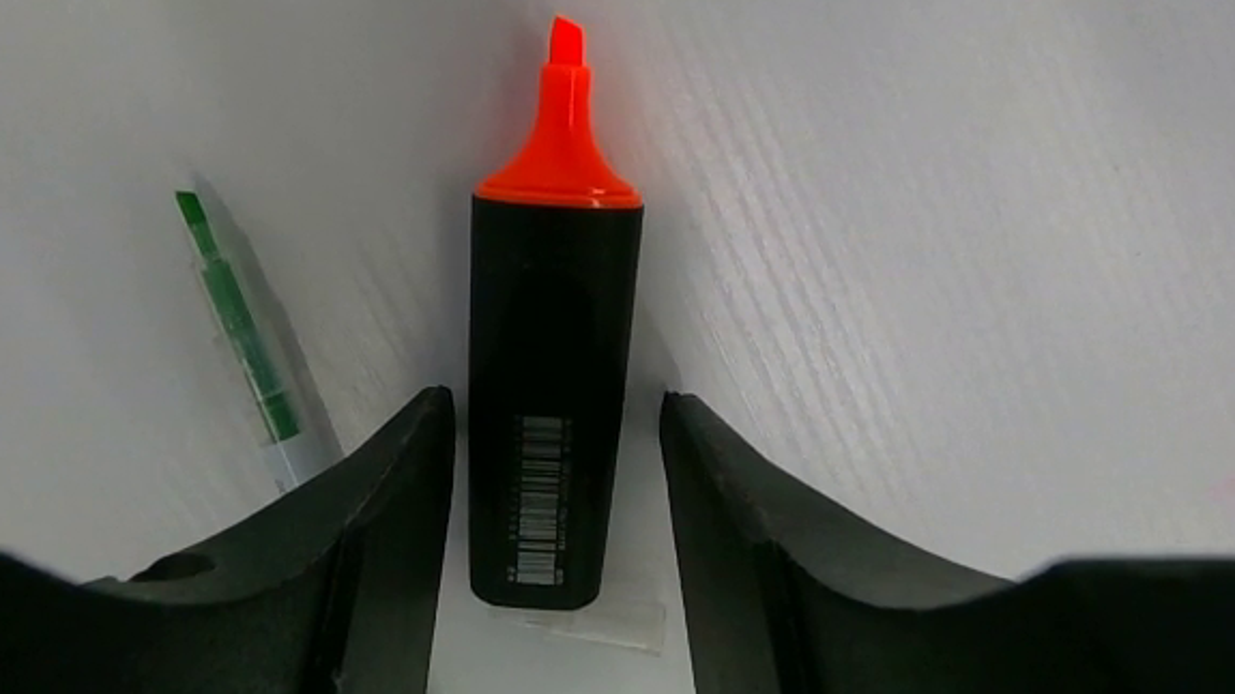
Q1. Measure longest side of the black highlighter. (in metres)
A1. 0.100

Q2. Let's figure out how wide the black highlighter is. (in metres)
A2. 0.026

